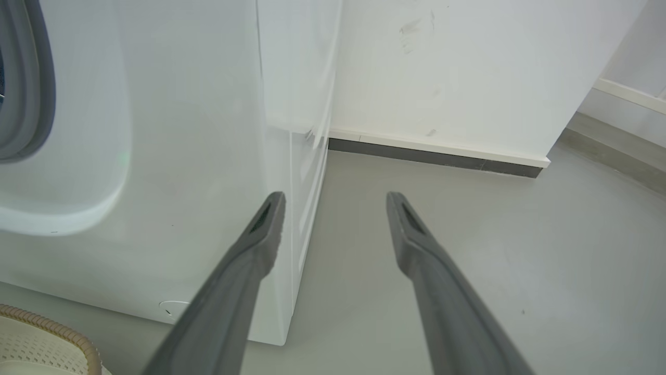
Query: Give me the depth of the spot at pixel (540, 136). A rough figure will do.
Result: 0.72 meters
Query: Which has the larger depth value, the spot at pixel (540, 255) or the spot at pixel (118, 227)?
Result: the spot at pixel (540, 255)
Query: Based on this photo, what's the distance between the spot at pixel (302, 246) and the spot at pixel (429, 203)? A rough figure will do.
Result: 0.41 meters
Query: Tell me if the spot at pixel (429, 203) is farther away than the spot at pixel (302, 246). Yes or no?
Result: yes
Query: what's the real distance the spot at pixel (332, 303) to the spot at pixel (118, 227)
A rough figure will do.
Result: 0.36 meters
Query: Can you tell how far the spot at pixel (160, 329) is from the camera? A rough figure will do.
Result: 0.40 meters
